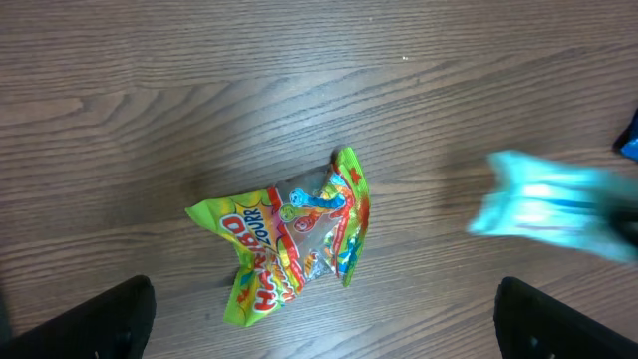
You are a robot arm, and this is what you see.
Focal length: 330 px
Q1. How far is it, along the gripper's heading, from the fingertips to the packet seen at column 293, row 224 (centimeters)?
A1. 17 cm

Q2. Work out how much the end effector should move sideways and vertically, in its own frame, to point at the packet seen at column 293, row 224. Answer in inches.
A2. Left by 1 in, down by 4 in

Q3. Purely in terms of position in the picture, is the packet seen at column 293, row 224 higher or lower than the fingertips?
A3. Higher

